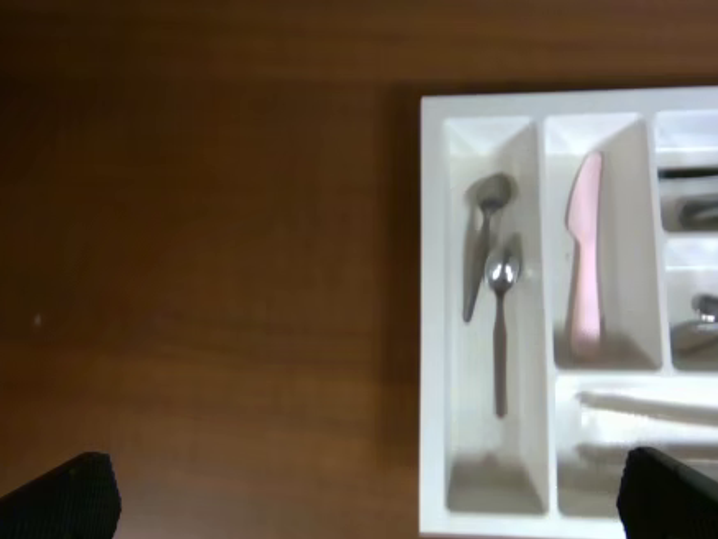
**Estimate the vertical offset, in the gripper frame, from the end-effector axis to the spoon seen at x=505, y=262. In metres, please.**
0.095 m down

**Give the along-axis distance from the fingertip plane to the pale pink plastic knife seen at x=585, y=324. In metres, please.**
0.303 m

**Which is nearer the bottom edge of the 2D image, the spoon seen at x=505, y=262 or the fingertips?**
the fingertips

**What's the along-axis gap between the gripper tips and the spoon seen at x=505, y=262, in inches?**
12.7 in

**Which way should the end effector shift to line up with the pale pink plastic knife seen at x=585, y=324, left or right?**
right

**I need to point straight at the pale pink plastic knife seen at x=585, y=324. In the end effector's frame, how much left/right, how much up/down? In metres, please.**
0.171 m right, then 0.141 m down

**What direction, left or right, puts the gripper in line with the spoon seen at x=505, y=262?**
right

